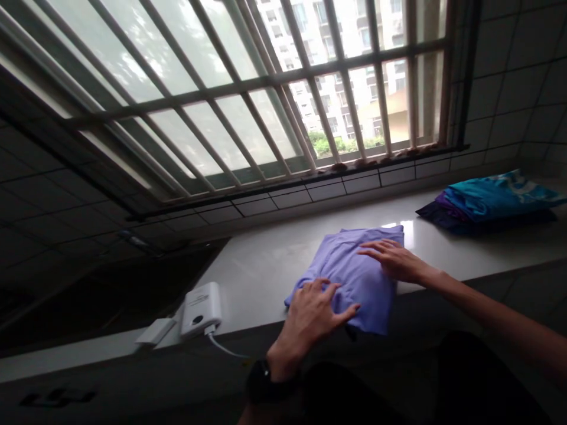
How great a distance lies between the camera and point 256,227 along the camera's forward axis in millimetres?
812

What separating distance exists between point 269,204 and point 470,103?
33.32 inches

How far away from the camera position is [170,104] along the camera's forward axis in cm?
66.4

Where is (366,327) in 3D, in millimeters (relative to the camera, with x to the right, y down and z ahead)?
(142, 276, 295)

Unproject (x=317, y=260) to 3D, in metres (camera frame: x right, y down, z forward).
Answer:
(0.089, 0.167, 0.485)

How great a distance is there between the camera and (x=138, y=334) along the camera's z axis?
50.6 cm

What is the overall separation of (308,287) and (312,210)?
45.9 centimetres

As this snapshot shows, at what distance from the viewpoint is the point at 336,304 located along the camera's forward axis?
0.34 m

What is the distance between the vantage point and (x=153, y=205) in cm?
91.0

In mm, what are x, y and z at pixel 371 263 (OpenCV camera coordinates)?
(203, 159, 395)

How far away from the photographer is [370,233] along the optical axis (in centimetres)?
49.5

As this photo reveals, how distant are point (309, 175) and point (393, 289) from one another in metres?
0.57

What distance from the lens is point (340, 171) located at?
0.69m

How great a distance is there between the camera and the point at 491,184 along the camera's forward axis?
0.33 meters

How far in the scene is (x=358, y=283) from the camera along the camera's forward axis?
1.192 feet

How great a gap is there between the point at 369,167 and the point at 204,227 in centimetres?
74.0
